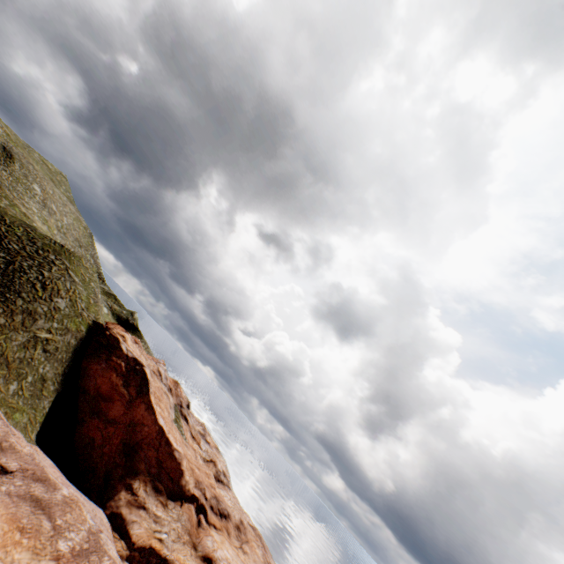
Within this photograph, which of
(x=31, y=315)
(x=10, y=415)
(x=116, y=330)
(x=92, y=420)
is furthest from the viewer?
(x=116, y=330)

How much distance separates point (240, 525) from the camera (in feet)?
134

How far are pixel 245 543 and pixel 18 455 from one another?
34.4 m

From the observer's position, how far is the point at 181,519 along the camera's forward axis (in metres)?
32.4

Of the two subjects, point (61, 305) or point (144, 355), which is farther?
point (144, 355)

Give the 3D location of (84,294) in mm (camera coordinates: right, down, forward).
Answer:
(-26024, 1681, 37094)

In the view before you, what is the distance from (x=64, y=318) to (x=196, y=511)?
28.3 metres

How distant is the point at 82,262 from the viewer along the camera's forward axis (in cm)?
4056

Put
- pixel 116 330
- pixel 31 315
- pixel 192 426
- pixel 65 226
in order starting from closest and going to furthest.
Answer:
1. pixel 31 315
2. pixel 116 330
3. pixel 192 426
4. pixel 65 226

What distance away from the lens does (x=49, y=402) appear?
2827 centimetres

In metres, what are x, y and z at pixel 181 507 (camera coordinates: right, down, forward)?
(-11.95, 26.90, 33.69)

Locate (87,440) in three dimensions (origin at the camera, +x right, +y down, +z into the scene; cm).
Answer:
(-2071, 1686, 3006)

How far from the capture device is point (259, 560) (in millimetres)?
39312

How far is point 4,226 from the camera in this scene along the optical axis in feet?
109

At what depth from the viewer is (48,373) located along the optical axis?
1145 inches

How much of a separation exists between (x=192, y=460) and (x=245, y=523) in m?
12.2

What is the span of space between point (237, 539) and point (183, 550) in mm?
12701

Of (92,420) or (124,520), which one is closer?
(124,520)

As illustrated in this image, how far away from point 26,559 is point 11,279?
24616 millimetres

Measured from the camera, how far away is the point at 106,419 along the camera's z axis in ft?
105

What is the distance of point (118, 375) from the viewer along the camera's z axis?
3491 centimetres

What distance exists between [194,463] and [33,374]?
25.5 meters

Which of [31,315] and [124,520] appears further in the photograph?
[31,315]
